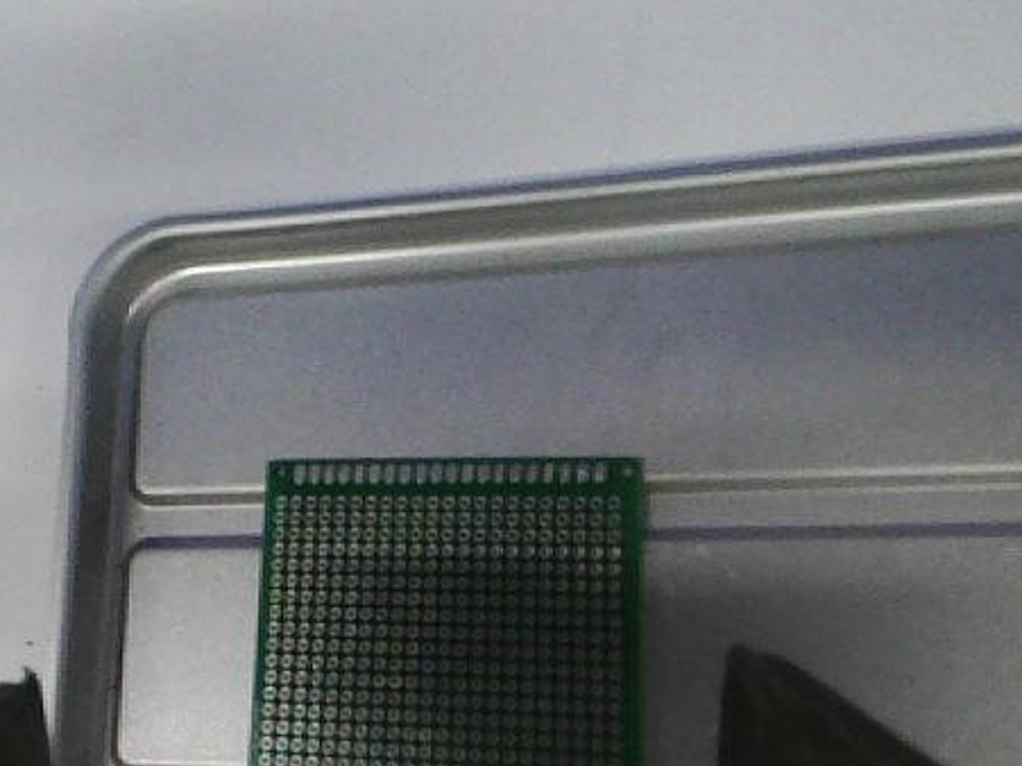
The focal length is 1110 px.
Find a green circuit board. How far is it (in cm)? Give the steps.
Location: (443, 724)
Endpoints: (250, 737), (640, 737)
Size in the image = 640 - 250 = 390 px
Actual size: about 6.1 cm
Distance = focal length * actual size / size in the image = 1110 * 6.1 / 390 = 17.4 cm
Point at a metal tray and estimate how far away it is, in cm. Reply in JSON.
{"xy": [100, 613], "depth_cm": 19.1}
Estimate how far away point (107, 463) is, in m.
0.20
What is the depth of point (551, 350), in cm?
18.3
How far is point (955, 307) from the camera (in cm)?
16.9
